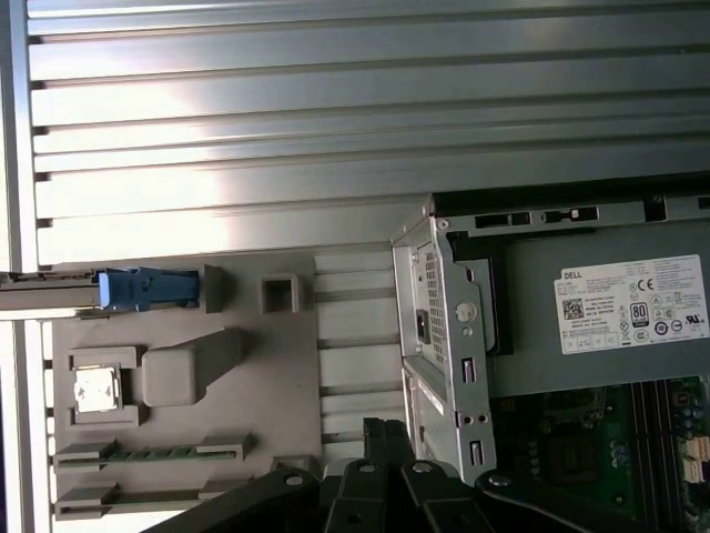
[request] Which is closer to where the photo was taken from, the spot at pixel 125,22 or the power supply at 634,307?
[reply] The power supply at 634,307
[request] So how far away from us is the tray at 290,366 in this picture?
[reply] 365 mm
[request] What's the distance from my viewpoint to the spot at pixel 335,152?
[reply] 377 mm
[request] what depth is the spot at pixel 24,448 at
[reply] 362 mm
[request] At what distance from the camera does the spot at pixel 294,287 appear?
[reply] 330 mm
